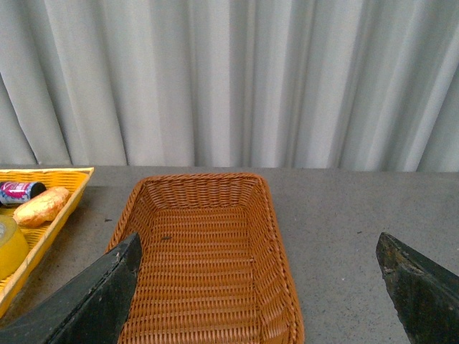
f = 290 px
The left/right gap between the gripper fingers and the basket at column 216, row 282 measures 0.028 metres left.
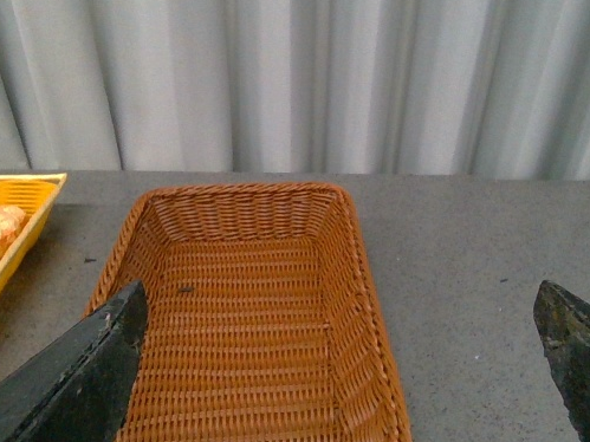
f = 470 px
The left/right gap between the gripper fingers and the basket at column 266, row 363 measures 0.031 metres left.
